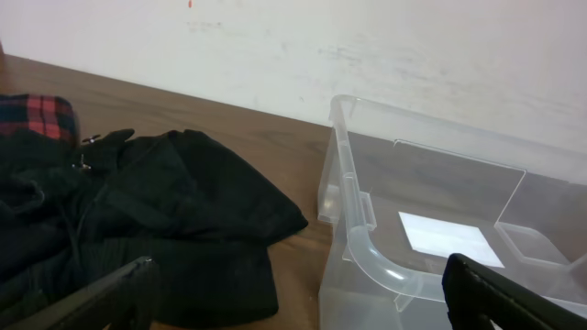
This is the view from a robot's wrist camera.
Which direction, left or right, would you tug the plaid shirt seen at x=41, y=114 to get it nearer the middle of the image?
Right.
Does dragging the plaid shirt seen at x=41, y=114 rightward take it away from the middle of the image?
No.
